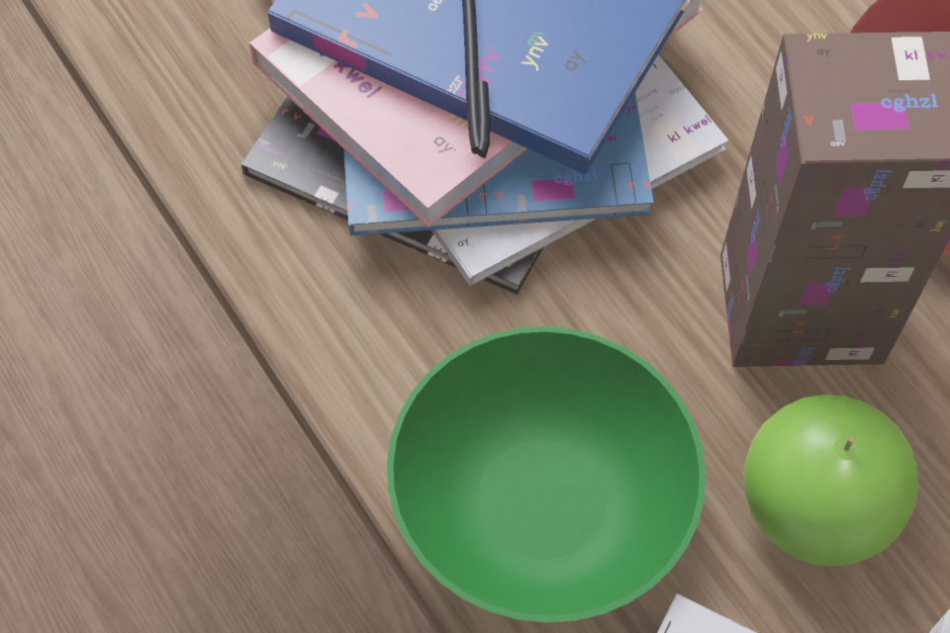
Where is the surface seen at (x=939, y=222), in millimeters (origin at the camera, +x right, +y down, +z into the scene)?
(199, -40, 703)

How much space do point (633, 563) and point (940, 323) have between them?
0.699 ft

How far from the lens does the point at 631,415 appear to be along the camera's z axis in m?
0.790

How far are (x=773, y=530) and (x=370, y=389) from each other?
0.688 feet

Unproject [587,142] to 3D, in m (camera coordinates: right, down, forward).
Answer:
(0.055, -0.085, 0.807)

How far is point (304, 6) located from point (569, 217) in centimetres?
17.4

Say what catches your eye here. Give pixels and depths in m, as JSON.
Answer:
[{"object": "bowl", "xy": [546, 474], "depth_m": 0.792}]

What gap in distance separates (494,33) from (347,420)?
0.690 feet

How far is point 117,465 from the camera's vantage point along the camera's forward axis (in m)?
1.809

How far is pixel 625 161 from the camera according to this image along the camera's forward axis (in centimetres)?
84.4

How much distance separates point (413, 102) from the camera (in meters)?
0.837

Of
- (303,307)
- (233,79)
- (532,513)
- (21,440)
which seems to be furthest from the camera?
(21,440)

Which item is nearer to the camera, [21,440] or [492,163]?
[492,163]

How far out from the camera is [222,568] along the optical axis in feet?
5.759

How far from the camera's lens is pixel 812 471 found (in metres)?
0.724

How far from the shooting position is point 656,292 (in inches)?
33.24

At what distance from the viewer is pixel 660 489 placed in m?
0.775

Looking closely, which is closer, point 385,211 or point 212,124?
point 385,211
